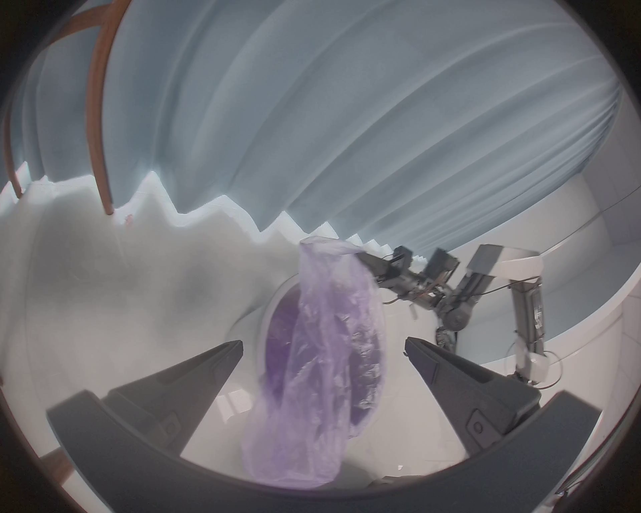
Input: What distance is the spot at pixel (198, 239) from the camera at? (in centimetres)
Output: 36.9 centimetres
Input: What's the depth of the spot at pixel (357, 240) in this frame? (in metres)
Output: 0.838 metres
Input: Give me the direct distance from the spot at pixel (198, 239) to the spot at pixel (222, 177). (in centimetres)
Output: 16.1 centimetres
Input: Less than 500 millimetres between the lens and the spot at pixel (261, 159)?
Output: yep
